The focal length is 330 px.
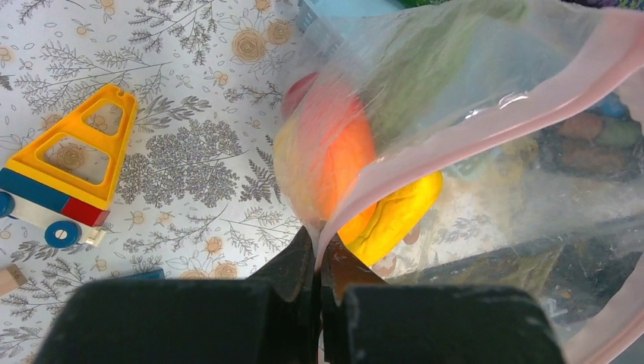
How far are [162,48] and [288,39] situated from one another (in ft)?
0.48

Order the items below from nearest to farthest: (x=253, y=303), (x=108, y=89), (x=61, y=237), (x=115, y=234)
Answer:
(x=253, y=303)
(x=61, y=237)
(x=108, y=89)
(x=115, y=234)

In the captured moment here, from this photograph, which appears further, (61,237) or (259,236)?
(259,236)

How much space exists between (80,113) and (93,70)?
55 mm

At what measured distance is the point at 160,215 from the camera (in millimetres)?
390

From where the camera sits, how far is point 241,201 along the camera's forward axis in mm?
411

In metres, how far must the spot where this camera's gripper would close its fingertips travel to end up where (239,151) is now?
0.28

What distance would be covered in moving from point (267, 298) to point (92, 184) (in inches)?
15.19

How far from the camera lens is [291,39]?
405mm

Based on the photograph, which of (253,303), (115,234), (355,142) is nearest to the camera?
(253,303)

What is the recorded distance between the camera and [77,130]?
0.34 metres

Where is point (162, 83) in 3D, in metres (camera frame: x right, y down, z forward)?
(-0.187, -0.120, 0.378)

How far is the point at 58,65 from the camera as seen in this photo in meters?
0.35

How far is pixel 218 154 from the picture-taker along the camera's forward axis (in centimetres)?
39.9

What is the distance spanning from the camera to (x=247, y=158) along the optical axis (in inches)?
16.06

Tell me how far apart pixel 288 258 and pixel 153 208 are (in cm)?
35.0

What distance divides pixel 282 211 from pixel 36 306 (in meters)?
0.30

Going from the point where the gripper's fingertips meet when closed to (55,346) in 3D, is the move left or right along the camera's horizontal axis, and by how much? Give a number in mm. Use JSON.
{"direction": "left", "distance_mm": 23}

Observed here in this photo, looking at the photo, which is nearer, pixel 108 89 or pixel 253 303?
pixel 253 303

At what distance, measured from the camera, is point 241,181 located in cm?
40.8

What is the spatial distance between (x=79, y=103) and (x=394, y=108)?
377mm

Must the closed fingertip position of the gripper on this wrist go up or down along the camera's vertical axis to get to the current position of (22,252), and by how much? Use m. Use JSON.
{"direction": "down", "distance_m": 0.057}

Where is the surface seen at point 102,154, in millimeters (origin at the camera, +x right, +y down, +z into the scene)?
(-252, -36, 369)

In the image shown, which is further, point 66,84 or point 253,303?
point 66,84

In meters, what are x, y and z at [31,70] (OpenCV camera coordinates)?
(-0.314, -0.123, 0.347)

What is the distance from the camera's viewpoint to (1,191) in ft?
1.02

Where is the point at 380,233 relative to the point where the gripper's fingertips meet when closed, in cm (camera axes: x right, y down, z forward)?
(3.0, 0.5, 1.1)
